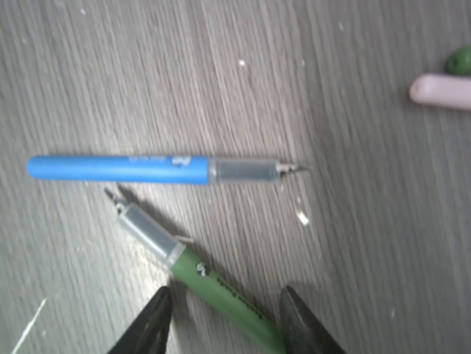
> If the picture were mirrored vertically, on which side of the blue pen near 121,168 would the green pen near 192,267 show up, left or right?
Right
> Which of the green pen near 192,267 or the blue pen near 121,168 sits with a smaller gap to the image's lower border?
The green pen
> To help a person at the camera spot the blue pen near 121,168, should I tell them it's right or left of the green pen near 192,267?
Left
